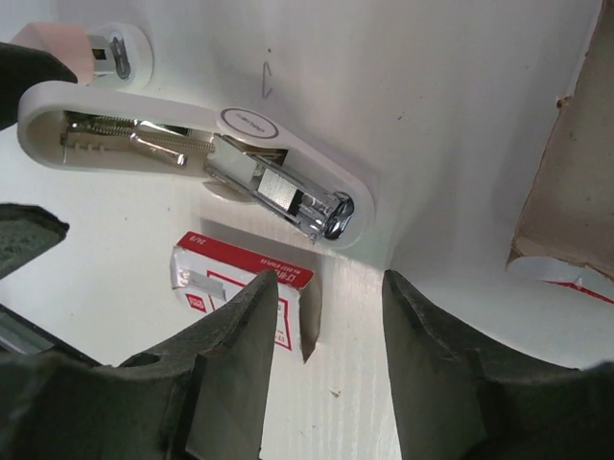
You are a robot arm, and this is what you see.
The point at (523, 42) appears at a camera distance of 0.104 m.
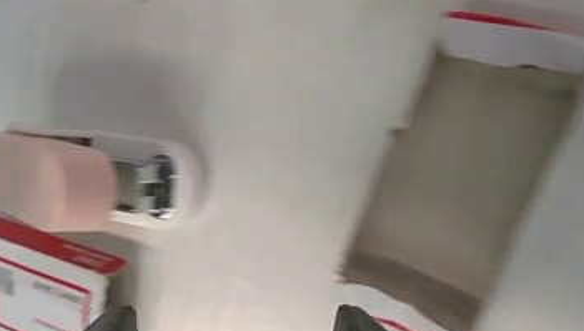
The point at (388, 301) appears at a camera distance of 0.185 m.
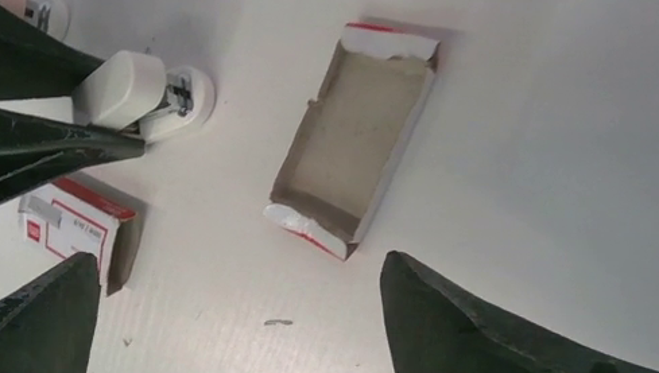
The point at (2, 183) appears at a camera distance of 0.225 m.
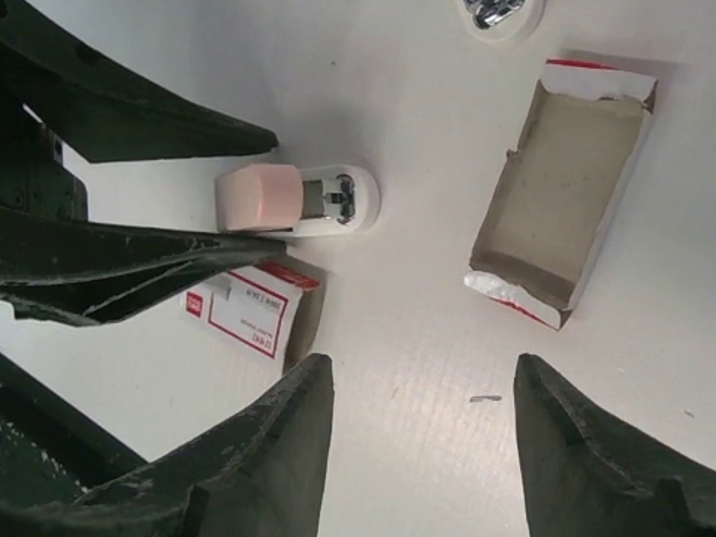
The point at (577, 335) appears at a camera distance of 0.204 m.
